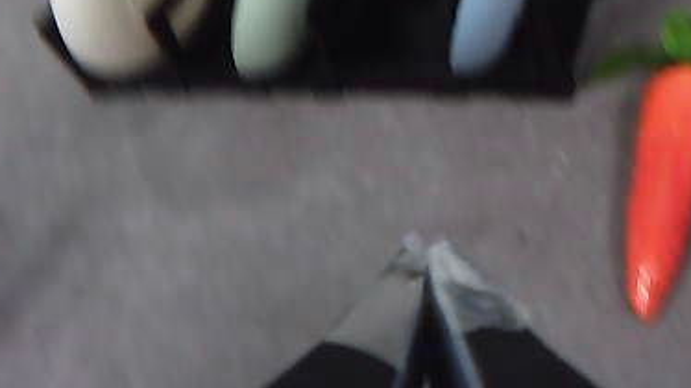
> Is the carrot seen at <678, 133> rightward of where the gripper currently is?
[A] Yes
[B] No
[A]
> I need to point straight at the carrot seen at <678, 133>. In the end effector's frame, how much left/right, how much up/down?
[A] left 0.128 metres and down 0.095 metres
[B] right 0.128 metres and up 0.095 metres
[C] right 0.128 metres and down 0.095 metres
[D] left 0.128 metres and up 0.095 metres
[C]
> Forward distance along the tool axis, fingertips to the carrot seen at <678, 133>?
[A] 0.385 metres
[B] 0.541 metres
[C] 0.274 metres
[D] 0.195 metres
[C]
